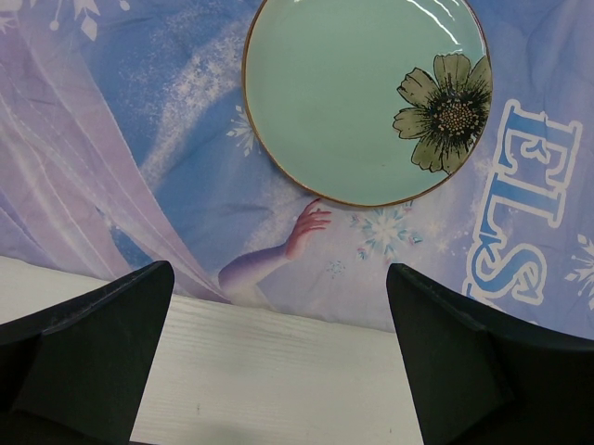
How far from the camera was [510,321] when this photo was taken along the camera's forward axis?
0.282ft

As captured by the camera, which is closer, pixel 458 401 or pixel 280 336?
pixel 458 401

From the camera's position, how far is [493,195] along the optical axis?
308 mm

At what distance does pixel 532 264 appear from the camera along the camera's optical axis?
315mm

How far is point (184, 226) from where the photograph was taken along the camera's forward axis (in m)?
0.281

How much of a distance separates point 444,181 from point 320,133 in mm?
106

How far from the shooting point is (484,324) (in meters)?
0.081

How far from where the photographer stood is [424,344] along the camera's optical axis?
0.354 ft

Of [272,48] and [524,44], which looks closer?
[272,48]

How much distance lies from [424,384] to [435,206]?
220 millimetres

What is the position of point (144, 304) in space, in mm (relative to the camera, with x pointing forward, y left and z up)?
(122, 50, -26)

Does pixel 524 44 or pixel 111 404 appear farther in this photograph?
pixel 524 44

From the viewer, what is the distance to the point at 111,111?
0.273m

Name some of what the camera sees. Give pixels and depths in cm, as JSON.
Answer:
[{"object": "plate", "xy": [362, 93], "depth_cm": 29.2}]

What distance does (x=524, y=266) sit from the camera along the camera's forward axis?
0.315 metres

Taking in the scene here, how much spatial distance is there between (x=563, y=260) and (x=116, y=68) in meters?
0.406

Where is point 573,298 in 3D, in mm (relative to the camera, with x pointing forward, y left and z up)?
(321, -251, -63)

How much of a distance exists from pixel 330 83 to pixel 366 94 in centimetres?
3.0
